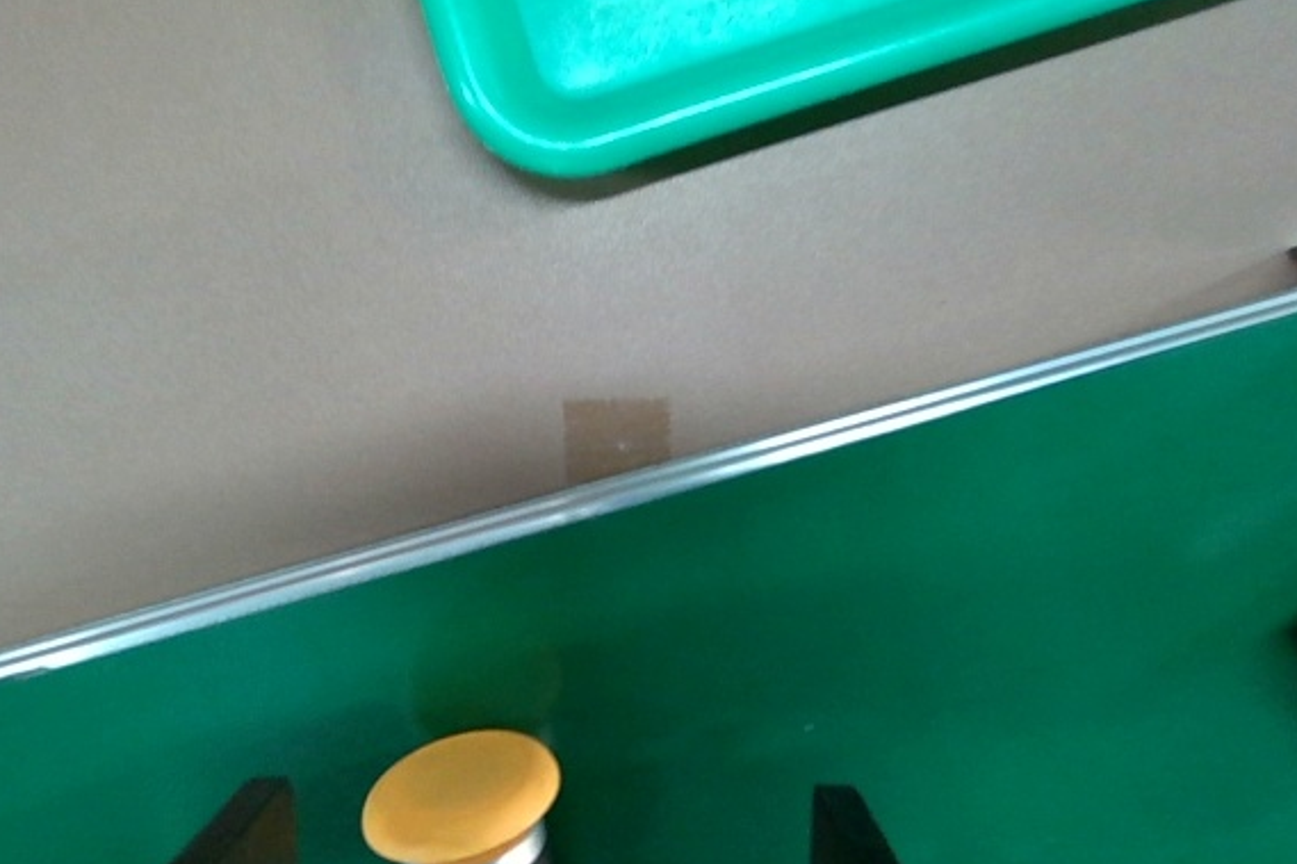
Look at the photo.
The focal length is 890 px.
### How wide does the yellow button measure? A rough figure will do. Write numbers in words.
thirty-seven millimetres

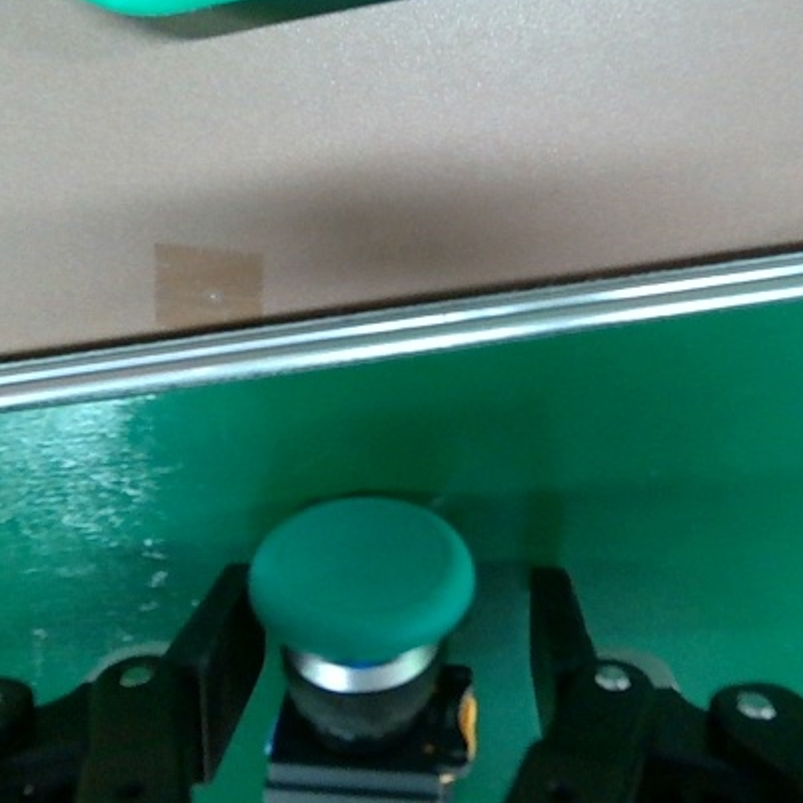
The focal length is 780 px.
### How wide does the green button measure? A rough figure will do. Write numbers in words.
thirty-eight millimetres

